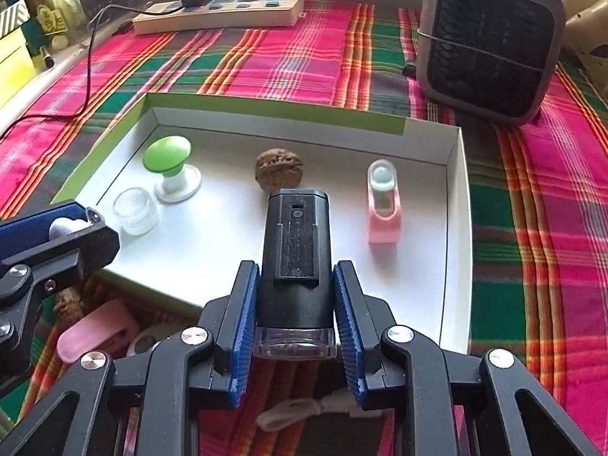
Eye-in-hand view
1. If the photo is revealed on screen with a downward wipe, which of the power strip at (277, 9) or the pink-and-mint clip at (384, 205) shows up first?
the power strip
2. Exchanging the power strip at (277, 9) with the pink-and-mint clip at (384, 205), does the pink-and-mint clip at (384, 205) travel toward the image's left or right side?
left
3. If this photo were rotated a full 360 degrees, would the power strip at (277, 9) end up to the left or right of the pink-and-mint clip at (384, 205)?
left
4. Someone sharing the camera's viewpoint is told to glance toward the small heater at (491, 19). With 12 o'clock straight ahead, should they glance nearer 3 o'clock or 9 o'clock?
3 o'clock
5. If the only one of the power strip at (277, 9) and the pink-and-mint clip at (384, 205) left unmoved is the one nearest the lens, is the power strip at (277, 9) left unmoved?
no
